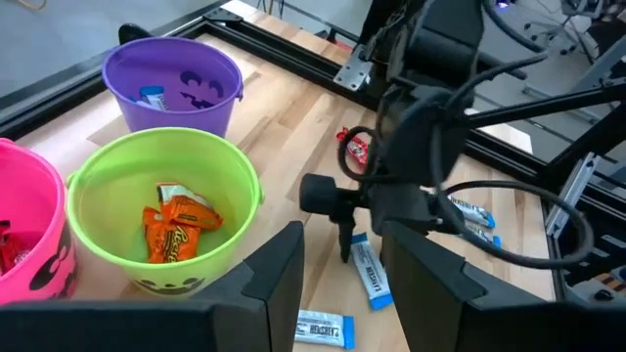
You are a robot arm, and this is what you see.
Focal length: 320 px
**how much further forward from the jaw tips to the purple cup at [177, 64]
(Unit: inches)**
13.9 inches.

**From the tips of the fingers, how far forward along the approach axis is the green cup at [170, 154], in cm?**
21.6 centimetres.

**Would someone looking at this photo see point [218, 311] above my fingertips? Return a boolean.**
False.

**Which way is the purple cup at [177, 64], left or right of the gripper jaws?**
Left.

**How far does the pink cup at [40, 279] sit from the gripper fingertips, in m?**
0.253 metres.

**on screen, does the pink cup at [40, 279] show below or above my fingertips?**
Below.

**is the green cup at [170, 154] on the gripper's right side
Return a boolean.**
False

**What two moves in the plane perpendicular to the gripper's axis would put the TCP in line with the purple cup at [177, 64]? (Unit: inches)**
Left by 7.8 inches; up by 2.2 inches.

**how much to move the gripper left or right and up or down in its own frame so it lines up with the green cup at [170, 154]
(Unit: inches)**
Left by 6.3 inches; down by 1.3 inches.

